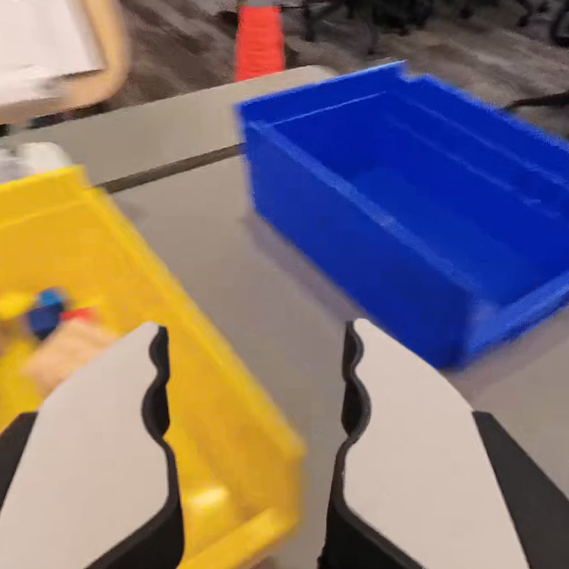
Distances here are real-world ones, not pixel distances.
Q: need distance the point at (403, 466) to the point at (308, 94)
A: 453 millimetres
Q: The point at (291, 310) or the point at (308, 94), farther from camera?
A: the point at (308, 94)
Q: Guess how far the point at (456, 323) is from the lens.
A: 304 millimetres
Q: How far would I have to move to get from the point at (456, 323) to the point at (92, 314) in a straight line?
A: 272 millimetres
